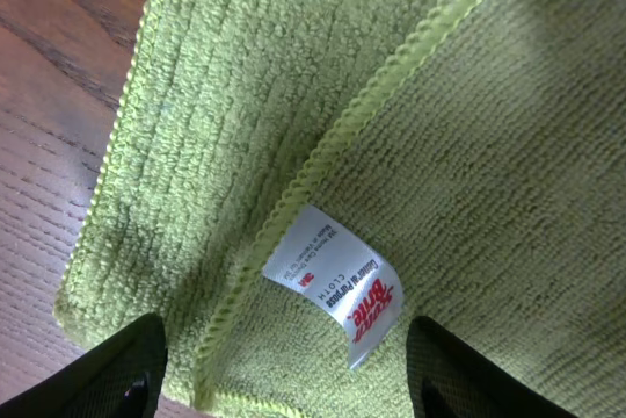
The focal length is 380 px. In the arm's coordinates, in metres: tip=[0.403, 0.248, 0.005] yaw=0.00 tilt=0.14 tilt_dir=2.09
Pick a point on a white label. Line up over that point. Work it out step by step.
White label: at (339, 285)
Where the gripper would land: (284, 327)
Gap right in the image ≈ 0.014 m
Gap up in the image ≈ 0.017 m
Image right, in the arm's axes = (cos(yaw), sin(yaw)) = (cos(0.00), sin(0.00)) = (1.000, 0.000)
Image up, in the arm's axes = (-sin(yaw), cos(yaw)) = (0.000, 1.000)
Move = gap right * image right + gap up * image up = 0.014 * (1.000, 0.000) + 0.017 * (0.000, 1.000) = (0.014, 0.017) m
Target = tip + move = (0.403, 0.248) + (0.014, 0.017) = (0.417, 0.265) m
Length of the move = sqrt(0.014^2 + 0.017^2) = 0.022 m
Lined up to begin with (within 0.02 m)? 0.022 >= 0.02, so no
